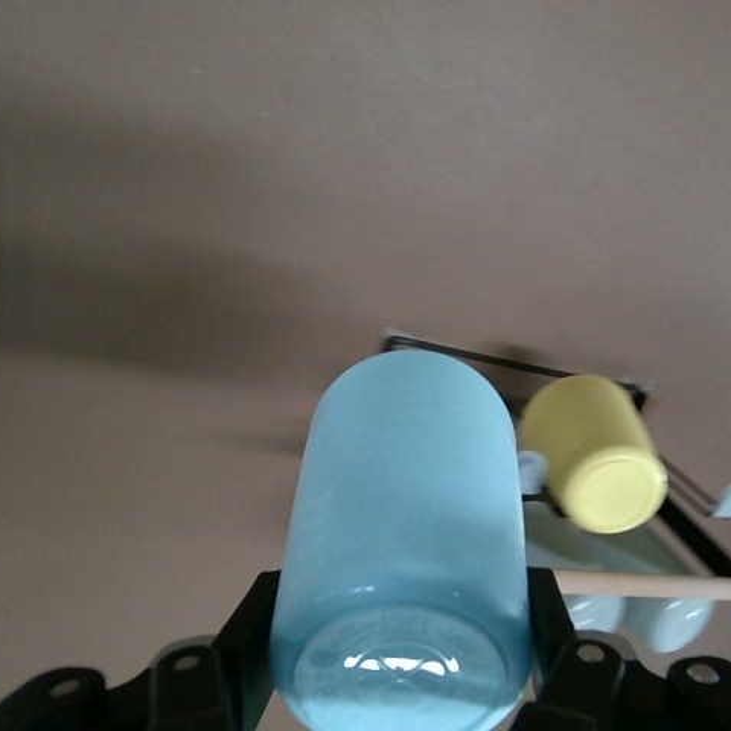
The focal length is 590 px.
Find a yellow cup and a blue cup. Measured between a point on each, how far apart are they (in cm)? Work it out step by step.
Yellow cup: pixel (608, 475), depth ≈ 35.0 cm
Blue cup: pixel (401, 631), depth ≈ 12.1 cm
Gap in the image plane ≈ 10.6 cm
Depth gap = 35.0 − 12.1 = 22.9 cm
Straight-line distance = √(gap in the image plane² + depth gap²) = √(10.6² + 22.9²) = 25.2 cm
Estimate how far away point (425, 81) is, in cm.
36.0
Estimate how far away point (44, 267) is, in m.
0.342
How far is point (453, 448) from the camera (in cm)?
15.9
